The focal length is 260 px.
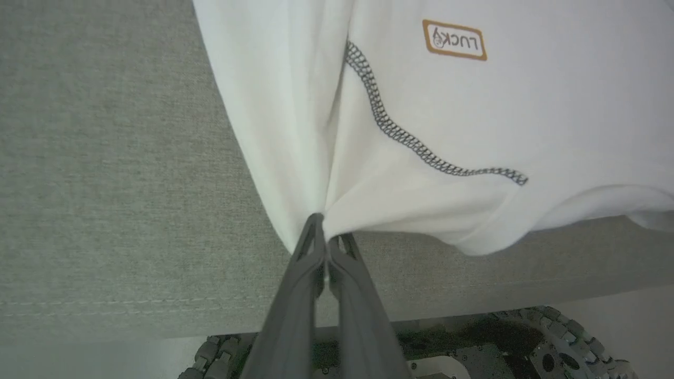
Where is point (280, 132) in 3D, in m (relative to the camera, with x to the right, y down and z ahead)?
(-0.025, -0.024, 0.121)

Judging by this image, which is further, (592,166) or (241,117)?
(592,166)

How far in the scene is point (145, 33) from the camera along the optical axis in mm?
118

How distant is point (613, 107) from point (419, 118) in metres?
0.16

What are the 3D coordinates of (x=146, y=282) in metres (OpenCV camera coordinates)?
(-0.096, 0.051, 0.129)

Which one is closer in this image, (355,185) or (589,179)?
(355,185)

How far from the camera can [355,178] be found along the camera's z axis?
123 millimetres

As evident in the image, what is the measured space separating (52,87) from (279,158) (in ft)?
0.35

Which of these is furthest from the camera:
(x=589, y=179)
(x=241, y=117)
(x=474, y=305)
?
(x=474, y=305)

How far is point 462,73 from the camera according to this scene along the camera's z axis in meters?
0.15

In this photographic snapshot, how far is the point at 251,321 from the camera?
5.78 inches

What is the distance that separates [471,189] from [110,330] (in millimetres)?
204

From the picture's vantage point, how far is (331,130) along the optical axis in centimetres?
12.2

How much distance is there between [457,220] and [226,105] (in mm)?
129

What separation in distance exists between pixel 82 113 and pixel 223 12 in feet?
0.26

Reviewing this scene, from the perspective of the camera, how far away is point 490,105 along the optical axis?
6.12 inches

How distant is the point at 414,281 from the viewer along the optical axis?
0.17 metres

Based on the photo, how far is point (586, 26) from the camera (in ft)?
0.60

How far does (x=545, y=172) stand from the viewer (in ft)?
0.49

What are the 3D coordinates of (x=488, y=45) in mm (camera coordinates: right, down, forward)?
(98, -88, 159)

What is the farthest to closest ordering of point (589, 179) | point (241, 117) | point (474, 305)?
1. point (474, 305)
2. point (589, 179)
3. point (241, 117)

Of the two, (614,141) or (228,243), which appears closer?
(228,243)
